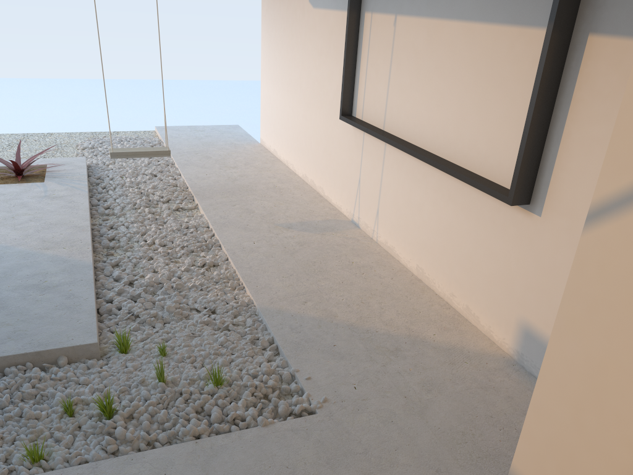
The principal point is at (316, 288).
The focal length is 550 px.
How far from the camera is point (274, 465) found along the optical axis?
2.01 metres

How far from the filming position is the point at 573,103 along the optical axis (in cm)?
219

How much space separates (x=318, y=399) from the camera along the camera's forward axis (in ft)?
7.72

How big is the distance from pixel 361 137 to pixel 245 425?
8.19ft

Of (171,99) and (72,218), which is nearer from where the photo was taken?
(72,218)

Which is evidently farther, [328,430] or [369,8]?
[369,8]

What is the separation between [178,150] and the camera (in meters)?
5.92

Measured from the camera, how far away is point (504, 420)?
230 cm

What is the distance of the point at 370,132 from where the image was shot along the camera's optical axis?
11.8 feet

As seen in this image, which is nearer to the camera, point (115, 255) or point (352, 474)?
point (352, 474)

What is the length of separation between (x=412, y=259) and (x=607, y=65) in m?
1.68

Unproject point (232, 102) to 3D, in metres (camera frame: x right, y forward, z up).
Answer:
(-1.97, 12.73, 4.34)

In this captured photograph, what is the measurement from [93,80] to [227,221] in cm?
1279

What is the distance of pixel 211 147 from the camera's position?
6119 millimetres

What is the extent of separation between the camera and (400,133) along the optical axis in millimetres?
3425

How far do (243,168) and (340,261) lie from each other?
2276 mm

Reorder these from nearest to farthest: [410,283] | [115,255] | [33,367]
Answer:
[33,367] < [410,283] < [115,255]

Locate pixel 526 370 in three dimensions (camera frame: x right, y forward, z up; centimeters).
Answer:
(102, 264, -39)

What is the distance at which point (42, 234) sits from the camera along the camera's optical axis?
359 centimetres

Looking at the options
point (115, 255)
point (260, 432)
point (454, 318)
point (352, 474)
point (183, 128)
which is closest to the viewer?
point (352, 474)

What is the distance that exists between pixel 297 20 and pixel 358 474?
4.22 metres

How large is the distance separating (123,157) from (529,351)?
3342 mm

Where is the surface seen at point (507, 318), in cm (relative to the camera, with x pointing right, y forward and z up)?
(95, 273, -15)
